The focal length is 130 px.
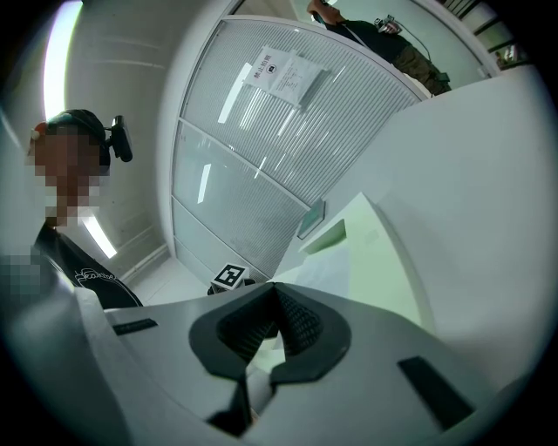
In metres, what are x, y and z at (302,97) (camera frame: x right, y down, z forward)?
(0.149, -0.742, 0.624)

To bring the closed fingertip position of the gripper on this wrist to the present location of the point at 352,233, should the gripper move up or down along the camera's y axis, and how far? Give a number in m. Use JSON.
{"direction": "up", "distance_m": 0.032}

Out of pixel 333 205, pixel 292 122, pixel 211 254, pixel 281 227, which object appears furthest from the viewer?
pixel 211 254

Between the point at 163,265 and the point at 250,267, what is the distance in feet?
9.033

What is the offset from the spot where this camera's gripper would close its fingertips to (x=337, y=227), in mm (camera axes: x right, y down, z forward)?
(142, -35, 178)

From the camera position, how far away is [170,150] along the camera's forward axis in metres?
1.187

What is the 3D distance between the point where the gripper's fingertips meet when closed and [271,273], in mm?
1567

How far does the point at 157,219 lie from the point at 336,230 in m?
3.294

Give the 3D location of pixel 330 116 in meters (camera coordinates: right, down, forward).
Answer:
(0.304, -0.612, 0.630)

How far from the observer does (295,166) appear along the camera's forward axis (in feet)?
2.829

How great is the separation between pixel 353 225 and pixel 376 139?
663 millimetres

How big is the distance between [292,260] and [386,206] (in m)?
0.438

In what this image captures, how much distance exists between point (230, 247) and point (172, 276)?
2452 millimetres

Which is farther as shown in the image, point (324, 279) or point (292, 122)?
point (292, 122)

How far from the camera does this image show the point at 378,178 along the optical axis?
33.0 cm

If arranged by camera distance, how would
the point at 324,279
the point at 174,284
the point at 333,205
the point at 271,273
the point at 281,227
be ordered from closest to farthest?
1. the point at 324,279
2. the point at 333,205
3. the point at 281,227
4. the point at 271,273
5. the point at 174,284

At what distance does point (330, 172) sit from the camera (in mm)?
792

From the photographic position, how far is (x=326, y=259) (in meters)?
0.315

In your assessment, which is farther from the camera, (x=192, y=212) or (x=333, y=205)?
(x=192, y=212)

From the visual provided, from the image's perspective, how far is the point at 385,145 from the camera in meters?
0.397

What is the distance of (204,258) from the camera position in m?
2.069

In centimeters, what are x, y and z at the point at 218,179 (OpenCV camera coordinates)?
(-57.1, -38.0, 116.1)

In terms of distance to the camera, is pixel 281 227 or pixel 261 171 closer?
pixel 261 171

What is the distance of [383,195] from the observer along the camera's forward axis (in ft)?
0.865

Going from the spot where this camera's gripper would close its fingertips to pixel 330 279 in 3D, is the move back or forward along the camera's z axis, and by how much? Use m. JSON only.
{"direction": "forward", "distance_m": 0.140}

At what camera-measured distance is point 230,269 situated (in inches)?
10.99

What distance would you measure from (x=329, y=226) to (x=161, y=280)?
3.883 meters
